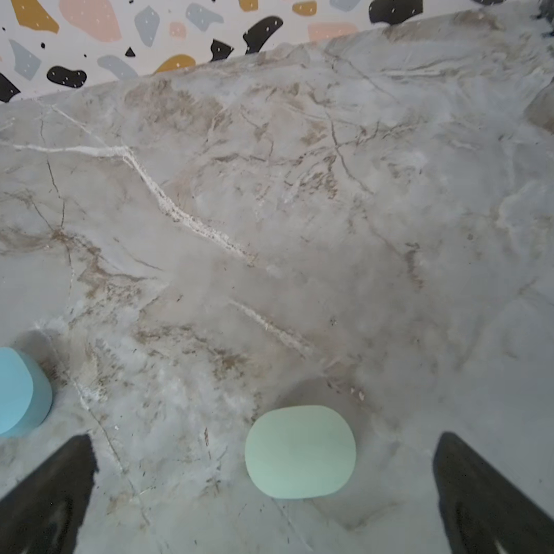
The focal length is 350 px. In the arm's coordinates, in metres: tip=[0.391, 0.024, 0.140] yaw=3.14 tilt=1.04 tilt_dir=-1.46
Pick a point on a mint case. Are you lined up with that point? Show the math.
Mint case: pixel (300, 451)
Spot straight below the gripper: (302, 471)
Gap right in the picture ≈ -0.001 m
Gap up in the picture ≈ 0.008 m
Picture right, in the arm's axes = (cos(yaw), sin(yaw)) = (cos(3.14), sin(3.14)) = (-1.000, 0.002)
Picture up, in the arm's axes = (-sin(yaw), cos(yaw)) = (-0.002, -1.000)
Move = gap right × picture right + gap up × picture up = -0.001 × (-1.000, 0.002) + 0.008 × (-0.002, -1.000) = (0.001, -0.008) m
New position = tip + move = (0.391, 0.024) + (0.001, -0.008) = (0.392, 0.016) m
Length of the move = √(0.001² + (-0.008)²) = 0.008 m
Lined up (within 0.02 m)? 0.008 < 0.02, so yes
